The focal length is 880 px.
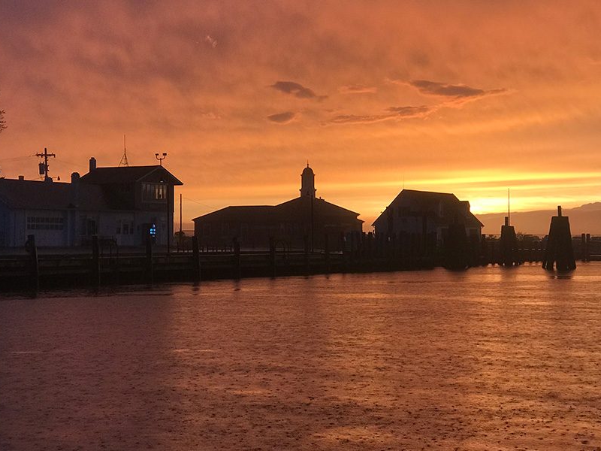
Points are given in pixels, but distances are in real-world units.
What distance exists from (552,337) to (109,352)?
1067cm

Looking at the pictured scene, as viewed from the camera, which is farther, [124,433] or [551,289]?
[551,289]

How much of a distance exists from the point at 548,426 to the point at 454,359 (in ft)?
20.3

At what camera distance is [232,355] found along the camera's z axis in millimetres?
18065

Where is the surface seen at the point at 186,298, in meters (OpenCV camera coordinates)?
(-4.62, 2.95, 35.67)

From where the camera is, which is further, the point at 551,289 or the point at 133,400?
the point at 551,289

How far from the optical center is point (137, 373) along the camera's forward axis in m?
15.4

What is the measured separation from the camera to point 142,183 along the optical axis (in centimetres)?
7967

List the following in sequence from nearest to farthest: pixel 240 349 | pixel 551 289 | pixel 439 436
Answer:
pixel 439 436 → pixel 240 349 → pixel 551 289

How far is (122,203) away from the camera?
79214mm

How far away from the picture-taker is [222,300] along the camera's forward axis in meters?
34.5

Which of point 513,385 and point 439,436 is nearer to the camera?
point 439,436

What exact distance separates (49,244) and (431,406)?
206ft

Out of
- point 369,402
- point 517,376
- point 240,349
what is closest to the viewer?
point 369,402

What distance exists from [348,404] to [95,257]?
103 feet

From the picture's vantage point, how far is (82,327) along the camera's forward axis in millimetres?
23737

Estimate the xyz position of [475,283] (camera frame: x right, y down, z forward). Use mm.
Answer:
(10001, 3278, 50230)

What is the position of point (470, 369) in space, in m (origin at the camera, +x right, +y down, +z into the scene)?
(3.08, 2.61, 15.96)

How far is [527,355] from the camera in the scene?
59.2ft

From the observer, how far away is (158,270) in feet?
155

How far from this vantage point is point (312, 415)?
465 inches

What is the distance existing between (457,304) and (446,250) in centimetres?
4173

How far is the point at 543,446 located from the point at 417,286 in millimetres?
35820
